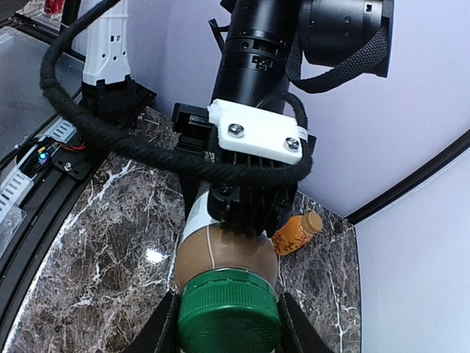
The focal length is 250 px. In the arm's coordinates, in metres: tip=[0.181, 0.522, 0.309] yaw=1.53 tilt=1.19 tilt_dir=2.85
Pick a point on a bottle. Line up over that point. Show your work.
Bottle: at (225, 268)
Spot straight below the gripper: (229, 305)
Error right in the image ≈ -0.009 m
Error up in the image ≈ 0.013 m
Image right, in the arm's axes = (cos(yaw), sin(yaw)) = (cos(1.53), sin(1.53)) = (0.041, 0.999)
Image up, in the arm's axes = (-sin(yaw), cos(yaw)) = (-0.999, 0.041)
Move = error right × image right + error up × image up = -0.009 × (0.041, 0.999) + 0.013 × (-0.999, 0.041) = (-0.013, -0.008) m
Target = tip + move = (0.181, 0.522) + (-0.013, -0.008) = (0.168, 0.514) m
Length of the move = √((-0.013)² + (-0.008)²) = 0.015 m
Lined up before the move (within 0.02 m)? 0.015 < 0.02, so yes
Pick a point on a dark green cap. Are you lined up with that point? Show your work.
Dark green cap: at (229, 315)
Spot straight below the gripper: (229, 305)
Error right in the image ≈ -0.011 m
Error up in the image ≈ -0.006 m
Image right, in the arm's axes = (cos(yaw), sin(yaw)) = (cos(1.53), sin(1.53)) = (0.041, 0.999)
Image up, in the arm's axes = (-sin(yaw), cos(yaw)) = (-0.999, 0.041)
Move = error right × image right + error up × image up = -0.011 × (0.041, 0.999) + (-0.006) × (-0.999, 0.041) = (0.006, -0.011) m
Target = tip + move = (0.181, 0.522) + (0.006, -0.011) = (0.187, 0.511) m
Length of the move = √(0.006² + (-0.011)²) = 0.013 m
Lined up (within 0.02 m)? 0.013 < 0.02, so yes
